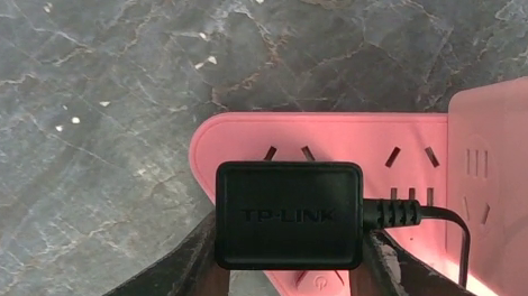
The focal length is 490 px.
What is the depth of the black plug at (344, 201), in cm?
11.7
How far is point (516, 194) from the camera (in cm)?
11.8
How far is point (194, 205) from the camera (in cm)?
20.9
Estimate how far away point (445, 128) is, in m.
0.164
